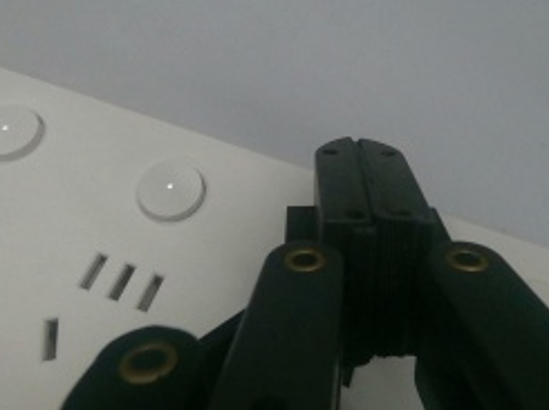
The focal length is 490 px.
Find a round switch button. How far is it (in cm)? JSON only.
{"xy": [169, 191], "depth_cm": 10.9}
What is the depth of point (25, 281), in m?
0.098
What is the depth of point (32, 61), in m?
0.166
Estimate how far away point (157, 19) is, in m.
0.181
